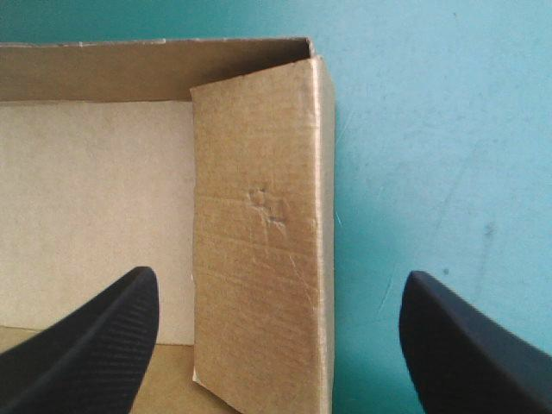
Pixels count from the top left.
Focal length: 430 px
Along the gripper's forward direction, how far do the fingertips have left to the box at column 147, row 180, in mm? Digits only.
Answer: 183
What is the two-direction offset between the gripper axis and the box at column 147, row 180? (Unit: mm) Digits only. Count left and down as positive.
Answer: (93, 30)
